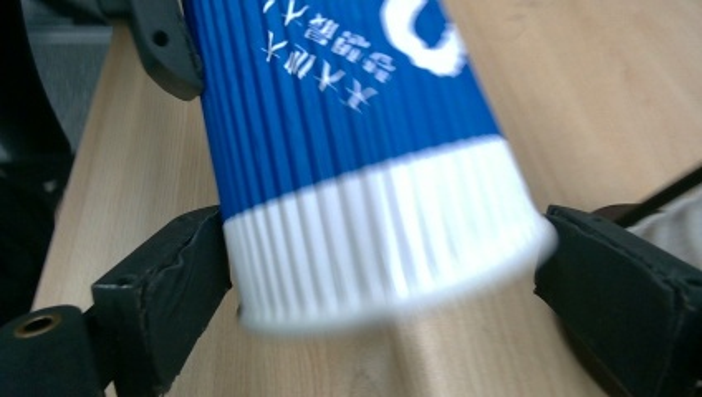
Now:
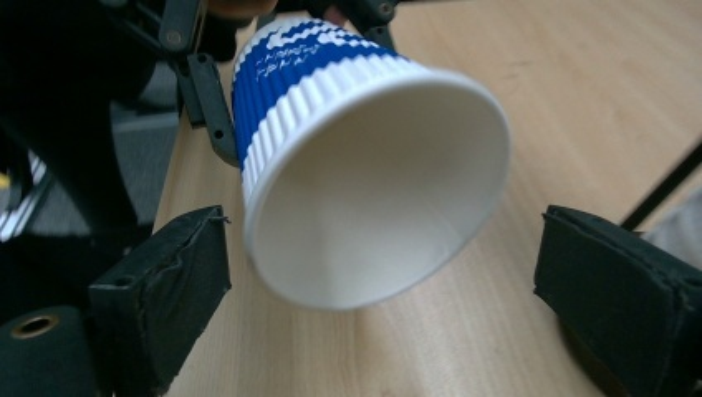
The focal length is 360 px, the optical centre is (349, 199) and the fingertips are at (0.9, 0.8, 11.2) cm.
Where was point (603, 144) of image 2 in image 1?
[609, 105]
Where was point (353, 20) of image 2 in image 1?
out of view
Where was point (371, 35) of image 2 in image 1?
out of view
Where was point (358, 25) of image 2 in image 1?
out of view
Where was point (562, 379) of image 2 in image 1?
[551, 362]
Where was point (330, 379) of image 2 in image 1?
[295, 358]
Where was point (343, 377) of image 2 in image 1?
[310, 355]
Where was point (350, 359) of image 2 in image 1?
[318, 335]
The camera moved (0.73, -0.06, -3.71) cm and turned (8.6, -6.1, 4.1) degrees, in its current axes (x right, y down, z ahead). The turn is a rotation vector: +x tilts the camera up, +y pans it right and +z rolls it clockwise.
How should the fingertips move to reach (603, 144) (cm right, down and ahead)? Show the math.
Same point in image 1: (609, 105)
Lens distortion: small
Without the rotation = (609, 105) rotated by (-8.6, 6.1, -4.1) degrees = (656, 135)
Shift in x = 656 − 603 = 53 px
Pixels from centre = 656 − 349 = 307 px
Depth = (focal length × move right − pixels from centre × move ahead) ÷ shift = (360 × 0.73 − 307 × (-3.71)) ÷ 53 = (262.8 − (-1138.97)) ÷ 53 = 1401.77 ÷ 53 = 26.4 cm
Right of the camera ≈ 18.8 cm
Down from the camera ≈ -4.1 cm
Offset = (right, down, depth) − fingertips = (18.8, -4.1, 26.4) − (0.9, 0.8, 11.2) = (17.9, -4.9, 15.2) cm
If I closed now, would that point be between the fingertips? no
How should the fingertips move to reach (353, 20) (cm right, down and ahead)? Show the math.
Same point in image 1: out of view, so can't triangulate
Depth by eye ≈ 15.3 cm
Right of the camera = (x − centre x) × depth ÷ focal length = (353 − 349) × 15.3 ÷ 360 = 0.2 cm
Down from the camera = (y − centre y) × depth ÷ focal length = (20 − 199) × 15.3 ÷ 360 = -7.6 cm
Offset = (right, down, depth) − fingertips = (0.2, -7.6, 15.3) − (0.9, 0.8, 11.2) = (-0.7, -8.4, 4.1) cm
If I closed now, would that point be between the fingertips? no
